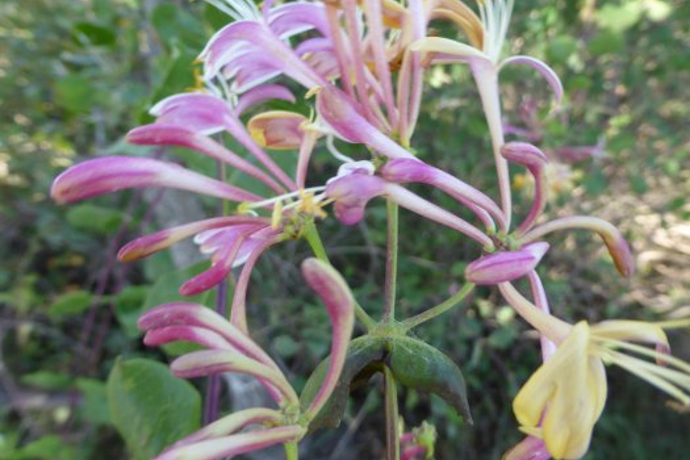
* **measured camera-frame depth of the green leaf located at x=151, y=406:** 177 mm
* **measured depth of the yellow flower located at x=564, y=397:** 123 mm
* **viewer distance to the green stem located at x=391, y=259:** 153 mm
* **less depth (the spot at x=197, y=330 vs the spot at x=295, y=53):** the spot at x=197, y=330
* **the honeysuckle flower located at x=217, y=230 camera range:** 157 mm
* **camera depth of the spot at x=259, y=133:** 165 mm
